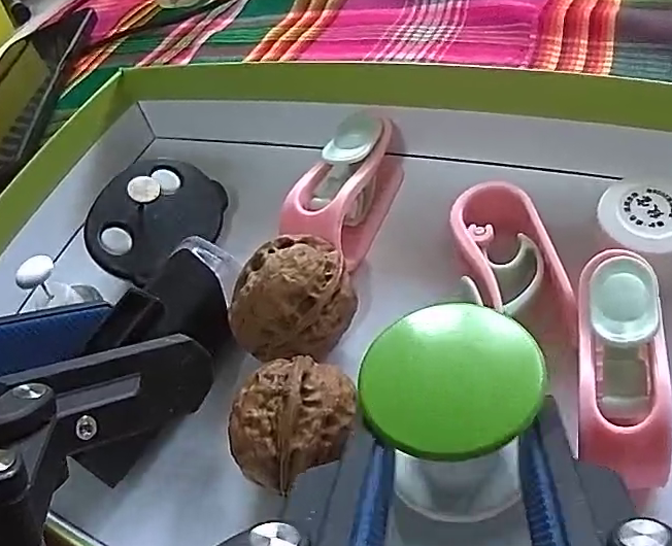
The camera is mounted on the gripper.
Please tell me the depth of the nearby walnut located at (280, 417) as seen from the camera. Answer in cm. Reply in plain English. The nearby walnut located at (280, 417) lies at roughly 12.5 cm from the camera.
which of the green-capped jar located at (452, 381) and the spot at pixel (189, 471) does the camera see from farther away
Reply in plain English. When the green-capped jar located at (452, 381) and the spot at pixel (189, 471) are compared by camera distance, the farther is the spot at pixel (189, 471).
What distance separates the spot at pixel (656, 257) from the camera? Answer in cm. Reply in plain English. Looking through the camera, the spot at pixel (656, 257) is about 12.7 cm away.
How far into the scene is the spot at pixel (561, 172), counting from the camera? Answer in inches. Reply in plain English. The distance from the camera to the spot at pixel (561, 172) is 6.8 in.
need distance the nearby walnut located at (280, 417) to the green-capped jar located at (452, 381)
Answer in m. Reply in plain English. A string stretched from the nearby walnut located at (280, 417) to the green-capped jar located at (452, 381) would measure 0.037 m.
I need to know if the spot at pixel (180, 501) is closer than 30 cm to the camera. Yes
